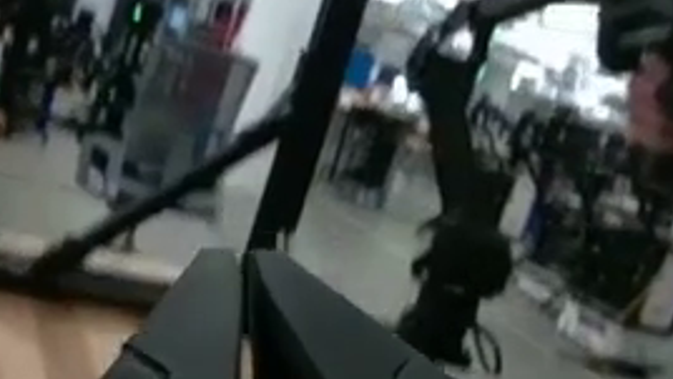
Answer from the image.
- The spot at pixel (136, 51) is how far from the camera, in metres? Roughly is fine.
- I'd say 2.93 m.
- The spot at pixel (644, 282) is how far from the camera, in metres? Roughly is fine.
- I'd say 5.24 m.
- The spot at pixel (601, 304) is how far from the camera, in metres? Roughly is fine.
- I'd say 5.32 m.
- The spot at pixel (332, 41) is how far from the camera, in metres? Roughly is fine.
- I'd say 0.80 m.
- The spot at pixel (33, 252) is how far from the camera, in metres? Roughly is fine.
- I'd say 0.78 m.
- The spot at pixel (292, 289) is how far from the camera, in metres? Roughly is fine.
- I'd say 0.09 m.
